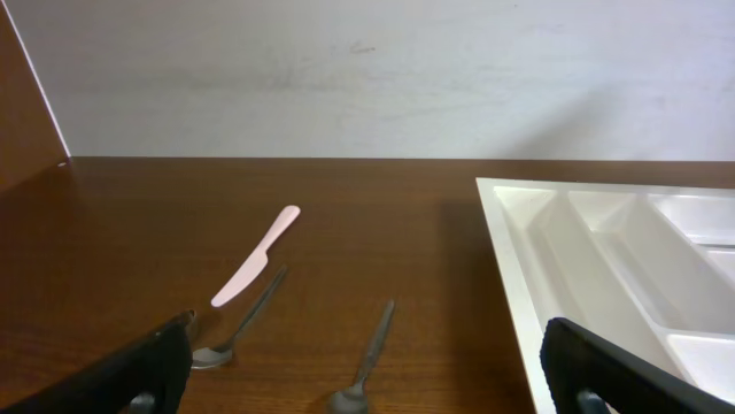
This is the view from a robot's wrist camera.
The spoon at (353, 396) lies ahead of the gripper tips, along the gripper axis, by 0.103 m.
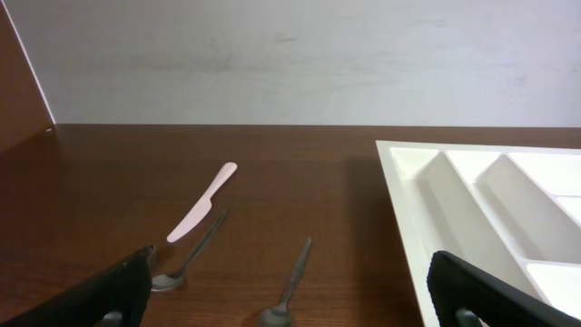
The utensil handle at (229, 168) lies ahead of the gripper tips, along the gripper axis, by 0.338 m.
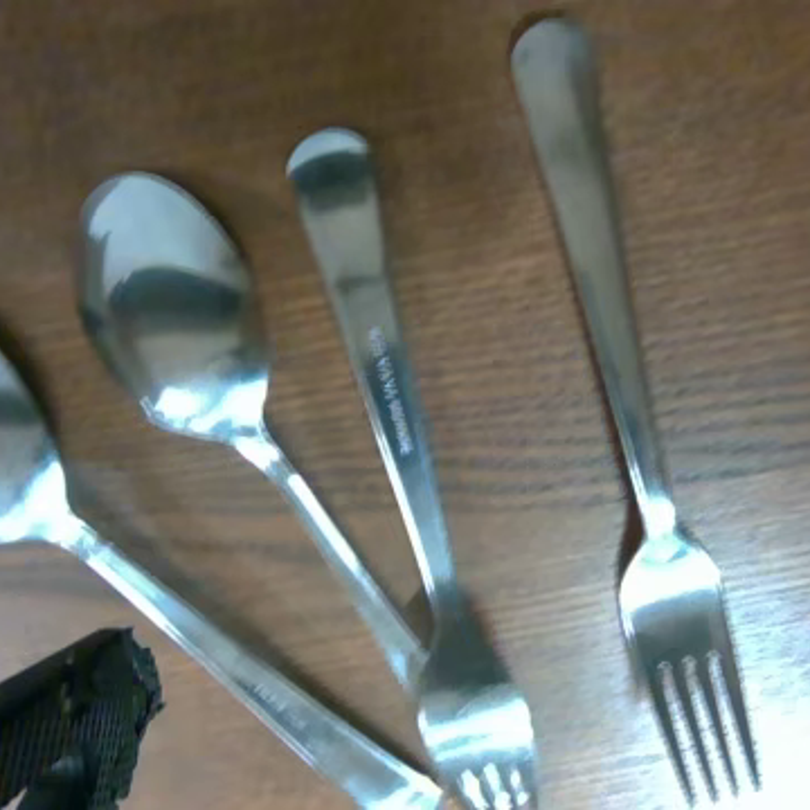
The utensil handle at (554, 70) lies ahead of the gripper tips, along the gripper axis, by 0.114 m.
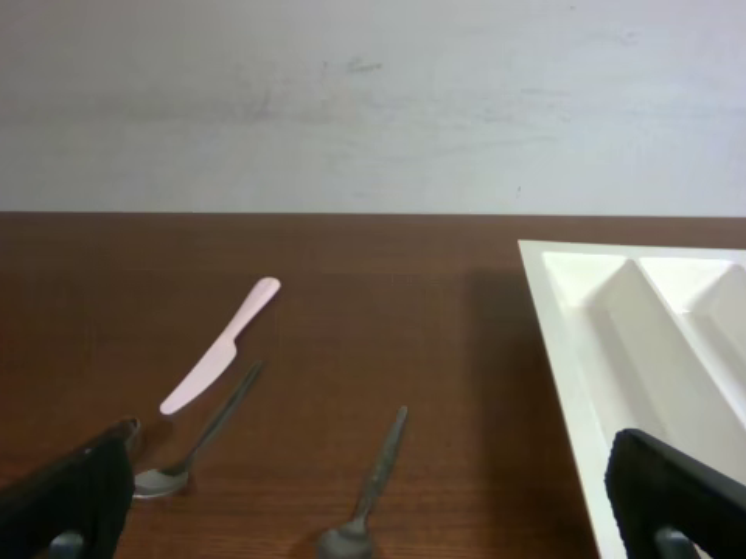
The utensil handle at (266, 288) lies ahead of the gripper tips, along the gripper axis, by 0.338 m.
